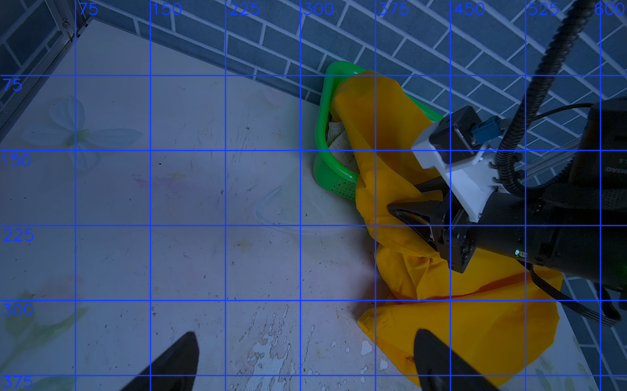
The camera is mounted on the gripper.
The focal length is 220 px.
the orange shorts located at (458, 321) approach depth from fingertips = 0.13 m
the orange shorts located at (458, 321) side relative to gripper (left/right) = Right
